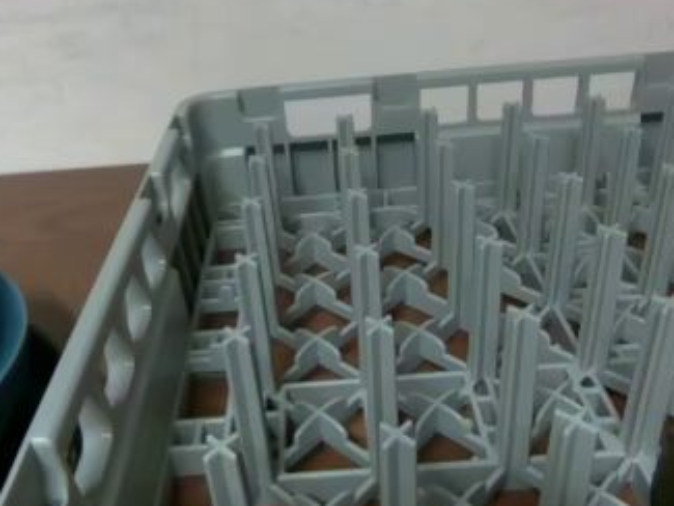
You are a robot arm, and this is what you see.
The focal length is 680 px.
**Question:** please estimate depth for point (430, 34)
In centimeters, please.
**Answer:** roughly 54.2 cm

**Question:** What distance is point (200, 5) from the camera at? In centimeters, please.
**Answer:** roughly 53.3 cm

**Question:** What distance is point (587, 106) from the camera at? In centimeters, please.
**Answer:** roughly 42.6 cm

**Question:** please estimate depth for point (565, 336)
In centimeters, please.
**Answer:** roughly 35.6 cm

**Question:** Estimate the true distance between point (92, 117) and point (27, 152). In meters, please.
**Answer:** roughly 0.074 m

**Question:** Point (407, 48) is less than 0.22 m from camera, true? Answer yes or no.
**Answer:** no

